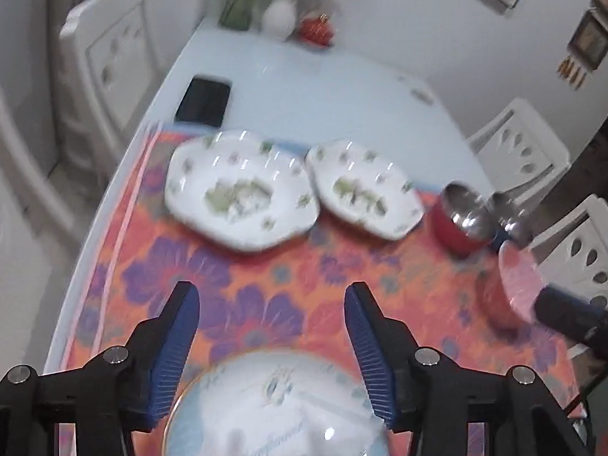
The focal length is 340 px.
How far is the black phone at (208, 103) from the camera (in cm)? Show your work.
Real size ≈ 7.9 cm
Edge pixels: (182, 97), (226, 107)
Size in the image = sqrt((226 - 182)^2 + (107 - 97)^2) = 45 px
Depth = focal length * real size / size in the image = 340 * 7.9 / 45 = 59.7 cm
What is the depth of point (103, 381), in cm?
6.4
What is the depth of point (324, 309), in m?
0.364
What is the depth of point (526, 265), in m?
0.441
